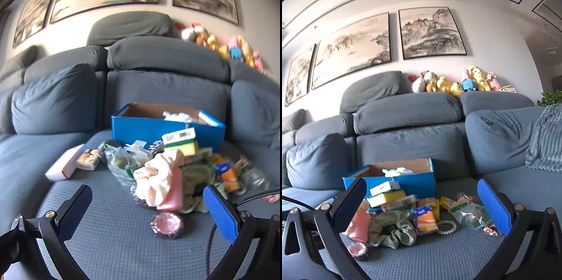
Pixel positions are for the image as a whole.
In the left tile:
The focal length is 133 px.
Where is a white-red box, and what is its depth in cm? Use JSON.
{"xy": [65, 163], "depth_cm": 29.9}
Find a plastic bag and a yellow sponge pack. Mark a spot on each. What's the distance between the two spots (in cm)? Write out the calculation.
Plastic bag: at (125, 161), depth ≈ 27.0 cm
Yellow sponge pack: at (181, 142), depth ≈ 27.4 cm
Difference across the image ≈ 12.3 cm
Depth difference = 27.4 - 27.0 = 0.4 cm
Straight-line distance = √(difference across the image² + depth difference²) = √(12.3² + 0.4²) = 12.3 cm
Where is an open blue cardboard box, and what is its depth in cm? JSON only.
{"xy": [149, 131], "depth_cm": 35.5}
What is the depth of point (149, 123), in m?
0.344
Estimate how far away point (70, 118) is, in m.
0.522
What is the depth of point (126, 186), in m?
0.282
